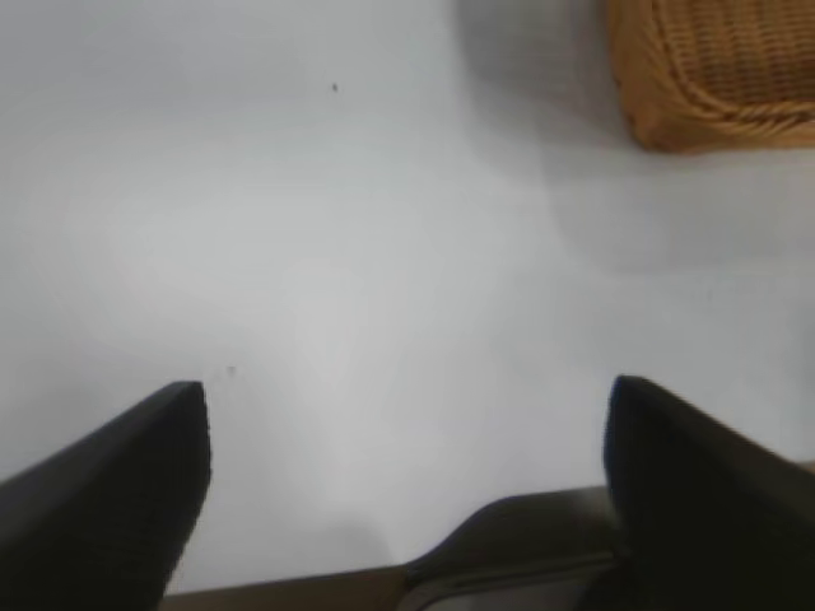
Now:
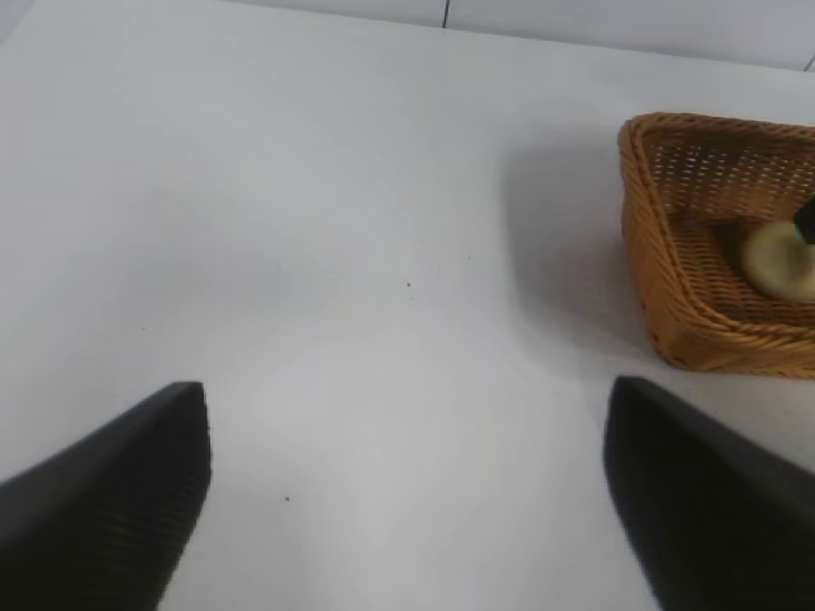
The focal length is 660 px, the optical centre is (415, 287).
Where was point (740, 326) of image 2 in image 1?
[738, 112]
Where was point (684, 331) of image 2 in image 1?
[669, 122]
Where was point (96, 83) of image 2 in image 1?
out of view
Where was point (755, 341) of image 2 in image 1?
[754, 130]
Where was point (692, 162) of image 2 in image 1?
out of view
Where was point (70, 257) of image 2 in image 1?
out of view
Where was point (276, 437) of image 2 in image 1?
[207, 301]
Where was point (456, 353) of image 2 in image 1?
[401, 170]
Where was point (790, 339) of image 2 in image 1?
[795, 120]
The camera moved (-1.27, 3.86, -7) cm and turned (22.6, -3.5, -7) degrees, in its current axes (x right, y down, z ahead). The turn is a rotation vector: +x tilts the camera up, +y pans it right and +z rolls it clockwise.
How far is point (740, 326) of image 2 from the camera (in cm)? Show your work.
Same point in image 1: (738, 112)
Lens distortion: small
Without the rotation = (738, 112) rotated by (-22.6, 3.5, 7) degrees = (788, 419)
Disparity in y = 419 - 326 = 93 px
Pixels from centre = 419 - 287 = 132 px
Depth = (focal length · move down - pixels from centre · move ahead) / disparity = (660 · 3.86 - 132 · (-7)) / 93 = (2547.6 - (-924)) / 93 = 3471.6 / 93 = 37.3 cm
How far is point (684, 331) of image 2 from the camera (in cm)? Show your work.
Same point in image 1: (669, 122)
Lens distortion: small
Without the rotation = (669, 122) rotated by (-22.6, 3.5, 7) degrees = (716, 420)
Disparity in y = 420 - 331 = 89 px
Pixels from centre = 420 - 287 = 133 px
Depth = (focal length · move down - pixels from centre · move ahead) / disparity = (660 · 3.86 - 133 · (-7)) / 89 = (2547.6 - (-931)) / 89 = 3478.6 / 89 = 39.1 cm
